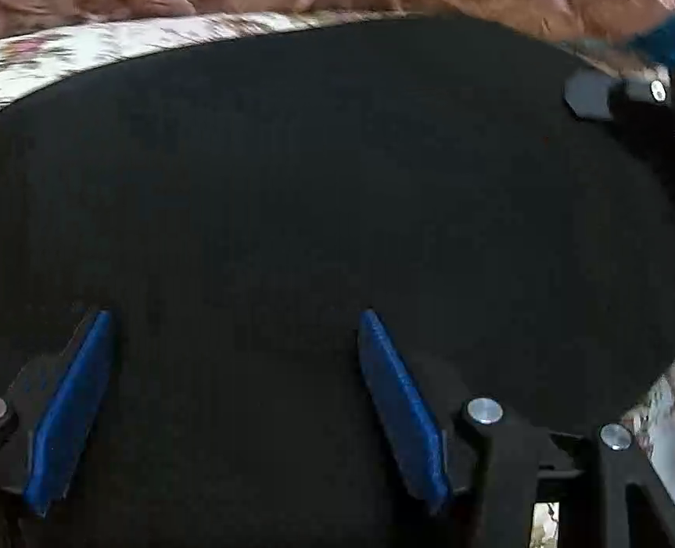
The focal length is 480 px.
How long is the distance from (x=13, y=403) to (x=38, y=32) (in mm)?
541

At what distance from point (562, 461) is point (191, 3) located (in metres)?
0.586

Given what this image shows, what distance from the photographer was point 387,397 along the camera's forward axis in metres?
0.100

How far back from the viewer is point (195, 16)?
0.483 m

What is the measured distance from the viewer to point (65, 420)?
0.077m

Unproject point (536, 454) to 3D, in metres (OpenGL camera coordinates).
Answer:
(0.034, -0.031, -0.072)

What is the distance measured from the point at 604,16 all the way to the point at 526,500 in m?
0.801

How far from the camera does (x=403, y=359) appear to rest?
100mm

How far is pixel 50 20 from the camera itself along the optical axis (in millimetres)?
435

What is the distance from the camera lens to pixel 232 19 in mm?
485

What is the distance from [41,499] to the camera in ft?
0.187

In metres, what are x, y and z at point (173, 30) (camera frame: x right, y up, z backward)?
(-0.169, 0.258, -0.442)

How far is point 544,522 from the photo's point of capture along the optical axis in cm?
17.4

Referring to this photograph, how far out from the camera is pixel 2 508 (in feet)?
0.159

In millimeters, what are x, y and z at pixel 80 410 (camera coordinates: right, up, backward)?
(-51, -30, -86)
